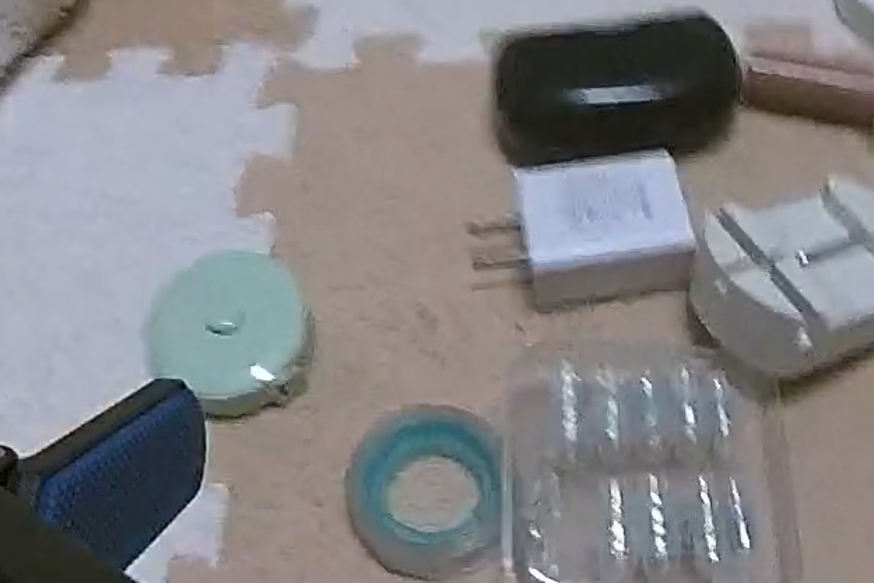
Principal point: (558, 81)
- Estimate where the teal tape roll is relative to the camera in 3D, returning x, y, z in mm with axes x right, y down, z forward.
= (-33, 89, 261)
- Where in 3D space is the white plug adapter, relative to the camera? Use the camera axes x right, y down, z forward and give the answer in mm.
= (14, 22, 289)
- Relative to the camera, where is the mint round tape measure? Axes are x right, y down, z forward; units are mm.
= (-90, 53, 281)
